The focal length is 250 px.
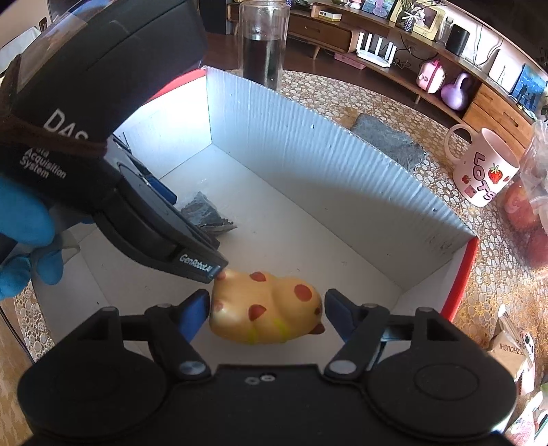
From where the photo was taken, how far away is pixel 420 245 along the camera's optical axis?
0.550 ft

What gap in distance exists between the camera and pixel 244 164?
10.81 inches

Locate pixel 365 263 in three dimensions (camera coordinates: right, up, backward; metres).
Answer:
(0.091, -0.028, -0.228)

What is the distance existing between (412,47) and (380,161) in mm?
1824

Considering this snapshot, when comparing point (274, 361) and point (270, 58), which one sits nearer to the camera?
point (274, 361)

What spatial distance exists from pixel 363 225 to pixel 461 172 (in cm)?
23.4

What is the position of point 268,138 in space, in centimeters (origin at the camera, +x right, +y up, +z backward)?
(0.0, 8.7, -22.1)

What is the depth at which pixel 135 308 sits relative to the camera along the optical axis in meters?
0.195

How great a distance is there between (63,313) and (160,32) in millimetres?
256

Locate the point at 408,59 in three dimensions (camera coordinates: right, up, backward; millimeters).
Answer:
(962, 1202, -1257)

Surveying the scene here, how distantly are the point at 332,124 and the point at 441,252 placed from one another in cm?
12.1

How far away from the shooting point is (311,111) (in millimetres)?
170

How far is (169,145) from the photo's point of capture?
245 mm

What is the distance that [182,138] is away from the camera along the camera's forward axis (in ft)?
0.828

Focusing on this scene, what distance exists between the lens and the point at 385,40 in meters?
1.184

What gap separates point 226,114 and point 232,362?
229 mm

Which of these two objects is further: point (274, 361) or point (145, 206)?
point (274, 361)

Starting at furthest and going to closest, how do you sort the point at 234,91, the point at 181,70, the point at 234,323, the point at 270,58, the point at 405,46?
1. the point at 405,46
2. the point at 270,58
3. the point at 234,91
4. the point at 234,323
5. the point at 181,70

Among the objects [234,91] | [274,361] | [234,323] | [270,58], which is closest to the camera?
[234,323]

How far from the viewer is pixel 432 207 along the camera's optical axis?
0.143 metres

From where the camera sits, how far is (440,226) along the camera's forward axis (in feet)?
0.475

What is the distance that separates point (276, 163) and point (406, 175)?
12.5 cm

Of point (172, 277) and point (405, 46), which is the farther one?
point (405, 46)
